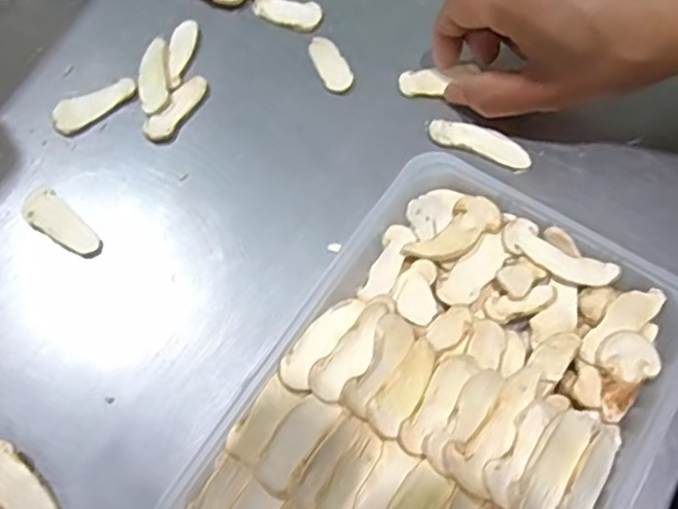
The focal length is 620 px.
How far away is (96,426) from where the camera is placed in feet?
0.972

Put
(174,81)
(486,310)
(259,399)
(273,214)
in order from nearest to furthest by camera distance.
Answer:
(259,399)
(486,310)
(273,214)
(174,81)

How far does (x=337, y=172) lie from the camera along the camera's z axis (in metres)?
0.354

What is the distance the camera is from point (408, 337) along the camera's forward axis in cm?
29.2

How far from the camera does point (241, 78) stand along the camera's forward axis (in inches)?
15.08

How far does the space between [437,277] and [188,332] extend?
12.9 centimetres

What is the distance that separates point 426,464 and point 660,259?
0.169 m

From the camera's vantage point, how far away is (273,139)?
36.4 cm

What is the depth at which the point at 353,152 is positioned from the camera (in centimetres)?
35.9

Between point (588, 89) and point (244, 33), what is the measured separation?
21.0 centimetres

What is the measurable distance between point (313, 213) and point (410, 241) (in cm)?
5.7

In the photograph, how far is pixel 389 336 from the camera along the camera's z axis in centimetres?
28.9

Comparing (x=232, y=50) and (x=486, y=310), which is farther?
(x=232, y=50)

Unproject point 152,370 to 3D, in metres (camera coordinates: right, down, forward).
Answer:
(-0.093, 0.058, 0.305)

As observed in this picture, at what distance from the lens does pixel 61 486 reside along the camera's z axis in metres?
0.285

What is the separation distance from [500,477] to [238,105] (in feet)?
0.820

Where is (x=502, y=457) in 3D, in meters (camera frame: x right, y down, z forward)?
(0.068, 0.085, 0.264)

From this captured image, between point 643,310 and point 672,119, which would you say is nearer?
point 643,310

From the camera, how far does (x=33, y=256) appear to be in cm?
33.0

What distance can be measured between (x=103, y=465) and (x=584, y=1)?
1.029ft

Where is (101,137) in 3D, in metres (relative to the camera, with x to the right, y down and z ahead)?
(-0.142, -0.070, 0.366)

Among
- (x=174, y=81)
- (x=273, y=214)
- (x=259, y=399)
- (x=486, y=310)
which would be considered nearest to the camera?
(x=259, y=399)

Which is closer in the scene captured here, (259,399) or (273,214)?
(259,399)
